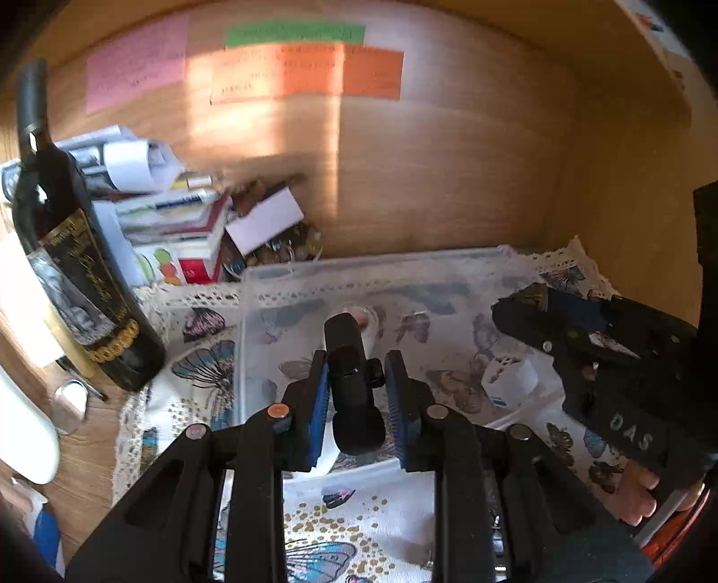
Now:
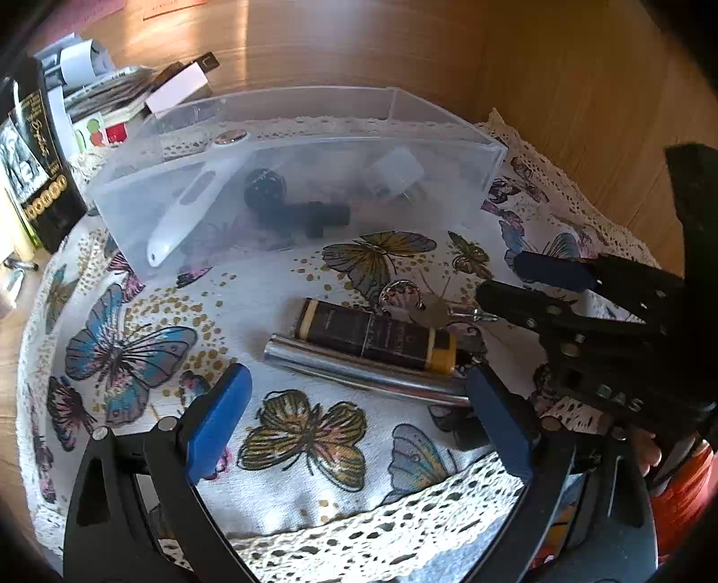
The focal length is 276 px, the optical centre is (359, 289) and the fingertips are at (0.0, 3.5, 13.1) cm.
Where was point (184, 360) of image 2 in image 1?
[346, 567]
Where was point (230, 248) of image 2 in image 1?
[372, 471]
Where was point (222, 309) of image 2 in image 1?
[378, 529]
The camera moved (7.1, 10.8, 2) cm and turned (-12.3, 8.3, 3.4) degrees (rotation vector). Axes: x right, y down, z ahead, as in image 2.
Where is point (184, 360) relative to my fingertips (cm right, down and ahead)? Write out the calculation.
Same point in image 1: (346, 567)
Lens distortion: too large to triangulate
Depth by eye ≈ 11.2 cm
Right of the camera ≈ -8.6 cm
Down from the camera ≈ 3.5 cm
From the fingertips = (right, down, depth) - fingertips = (-8.6, 3.5, 11.2) - (0.0, 3.5, 13.1) = (-8.6, 0.0, -1.9) cm
Between the fingers? no
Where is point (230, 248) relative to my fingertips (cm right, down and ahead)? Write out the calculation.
Same point in image 1: (372, 471)
Lens distortion: too large to triangulate
Depth by eye ≈ 14.8 cm
Right of the camera ≈ -7.6 cm
Down from the camera ≈ -2.4 cm
From the fingertips = (right, down, depth) - fingertips = (-7.6, -2.4, 14.8) - (0.0, 3.5, 13.1) = (-7.6, -5.9, 1.7) cm
Between the fingers? no
